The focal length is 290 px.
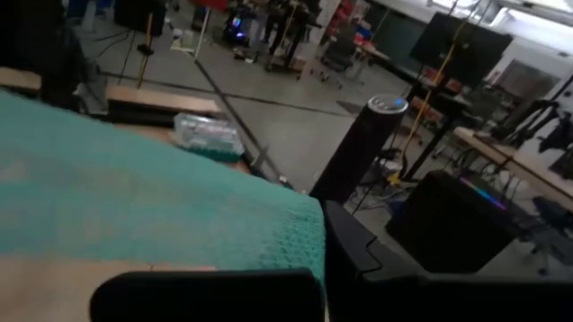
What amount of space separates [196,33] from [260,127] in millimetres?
2165

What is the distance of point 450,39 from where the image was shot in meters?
2.468

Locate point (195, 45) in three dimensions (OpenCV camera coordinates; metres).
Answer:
(-1.254, -1.594, 4.032)

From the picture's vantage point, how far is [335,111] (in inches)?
175.97

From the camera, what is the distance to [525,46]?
4392 mm

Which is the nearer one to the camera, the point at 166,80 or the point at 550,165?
the point at 550,165

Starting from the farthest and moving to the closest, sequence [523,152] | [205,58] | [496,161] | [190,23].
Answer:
[190,23] → [205,58] → [523,152] → [496,161]

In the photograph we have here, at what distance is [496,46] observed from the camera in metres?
2.224

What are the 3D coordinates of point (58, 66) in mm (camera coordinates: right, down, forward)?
(-398, -166, 509)

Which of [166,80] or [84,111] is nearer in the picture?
[84,111]

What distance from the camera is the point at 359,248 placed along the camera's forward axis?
0.068m

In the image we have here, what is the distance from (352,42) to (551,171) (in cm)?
416.1

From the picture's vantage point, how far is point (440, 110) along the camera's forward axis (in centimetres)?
268.2

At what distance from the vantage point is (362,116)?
40.26 inches

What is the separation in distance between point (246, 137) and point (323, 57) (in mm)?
3612

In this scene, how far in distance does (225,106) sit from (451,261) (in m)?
2.393

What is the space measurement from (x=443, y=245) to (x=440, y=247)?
0.030 m

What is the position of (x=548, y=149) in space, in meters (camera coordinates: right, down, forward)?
(2.091, -0.089, 2.290)

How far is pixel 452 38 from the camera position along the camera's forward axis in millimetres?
2440

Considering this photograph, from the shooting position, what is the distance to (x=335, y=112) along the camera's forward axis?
4380mm

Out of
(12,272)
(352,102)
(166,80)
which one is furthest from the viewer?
(352,102)

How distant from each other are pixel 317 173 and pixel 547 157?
1840mm
